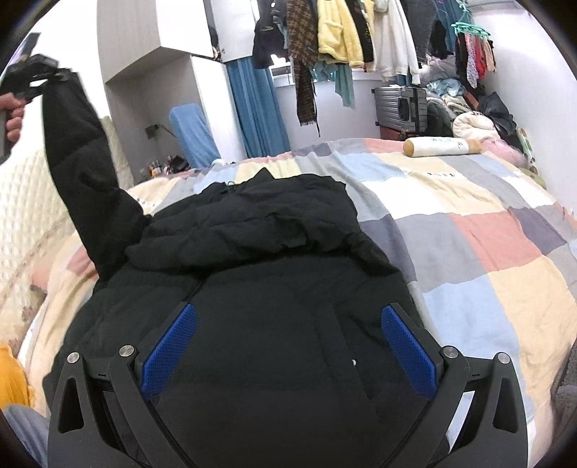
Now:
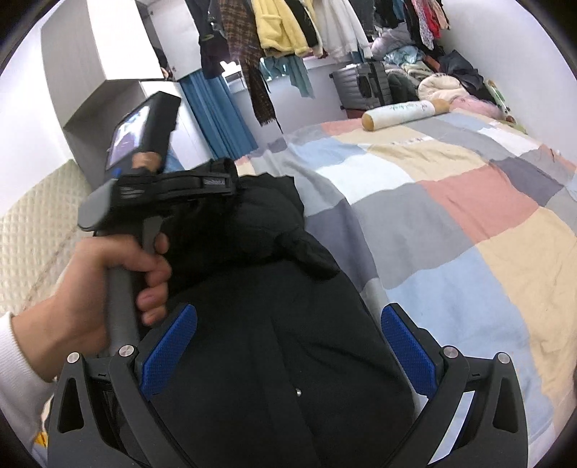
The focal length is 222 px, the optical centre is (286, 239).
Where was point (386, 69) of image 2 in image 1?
[427, 97]
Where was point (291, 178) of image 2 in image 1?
[343, 185]
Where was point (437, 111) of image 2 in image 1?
[470, 151]
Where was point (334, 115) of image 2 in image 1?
[369, 130]
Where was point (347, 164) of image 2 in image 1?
[389, 184]
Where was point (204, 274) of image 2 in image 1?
[268, 254]
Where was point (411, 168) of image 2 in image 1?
[443, 199]
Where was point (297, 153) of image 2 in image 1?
[343, 163]
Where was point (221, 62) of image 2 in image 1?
[272, 55]
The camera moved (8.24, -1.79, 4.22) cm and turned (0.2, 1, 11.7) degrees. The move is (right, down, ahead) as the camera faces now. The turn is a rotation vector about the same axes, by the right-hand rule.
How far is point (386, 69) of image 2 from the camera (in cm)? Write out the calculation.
Match in image 1: (427, 97)
Lens distortion: too large to triangulate
Depth by eye: about 129.8 cm
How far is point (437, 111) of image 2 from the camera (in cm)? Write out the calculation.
Match in image 1: (470, 151)
Lens distortion: too large to triangulate
Depth by eye: about 59.3 cm
